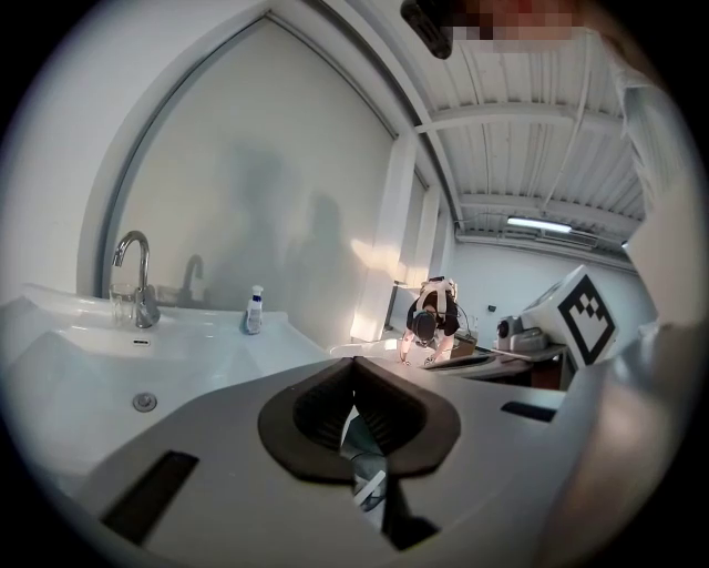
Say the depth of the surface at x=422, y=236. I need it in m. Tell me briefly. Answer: It's about 1.93 m away.
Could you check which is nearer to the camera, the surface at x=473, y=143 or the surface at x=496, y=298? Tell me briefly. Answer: The surface at x=473, y=143 sits closer.
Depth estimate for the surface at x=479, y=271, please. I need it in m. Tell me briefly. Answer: That's 2.99 m.
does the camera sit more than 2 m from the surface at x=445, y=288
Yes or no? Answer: No
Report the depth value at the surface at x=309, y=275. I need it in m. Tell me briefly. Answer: Somewhere near 0.87 m.
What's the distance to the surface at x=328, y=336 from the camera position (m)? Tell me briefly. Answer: Around 1.05 m.
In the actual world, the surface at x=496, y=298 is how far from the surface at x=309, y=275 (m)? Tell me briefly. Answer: Estimated: 3.62 m.
